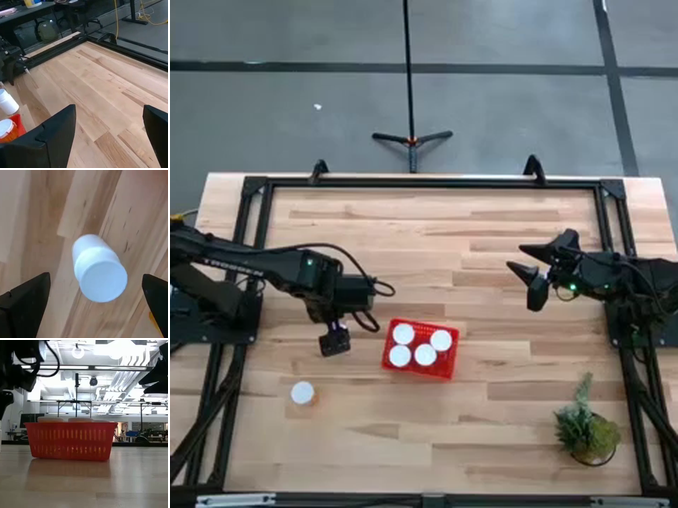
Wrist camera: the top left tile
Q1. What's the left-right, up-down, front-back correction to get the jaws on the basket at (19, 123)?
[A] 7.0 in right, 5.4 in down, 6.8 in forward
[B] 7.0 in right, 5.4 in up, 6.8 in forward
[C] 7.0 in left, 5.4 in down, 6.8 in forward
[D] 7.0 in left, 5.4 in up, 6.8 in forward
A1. [C] 7.0 in left, 5.4 in down, 6.8 in forward

